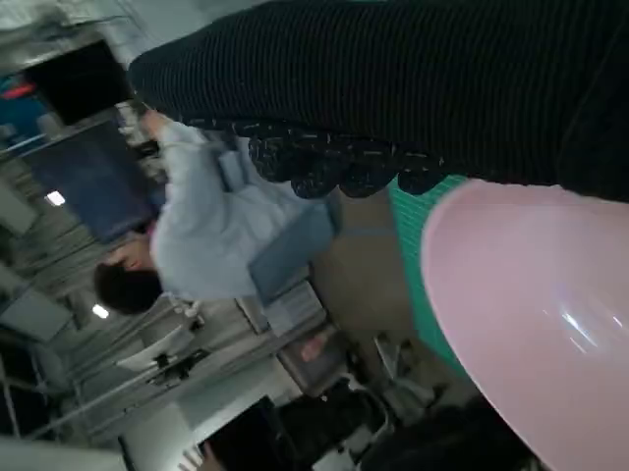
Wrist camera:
farther from viewpoint the spot at pixel <337, 431> vs the spot at pixel <530, 429>: The spot at pixel <337, 431>.
est. distance the spot at pixel <337, 431> to the spot at pixel <530, 429>: 8 ft.
the spot at pixel <282, 335> vs the spot at pixel <595, 354> farther: The spot at pixel <282, 335>.
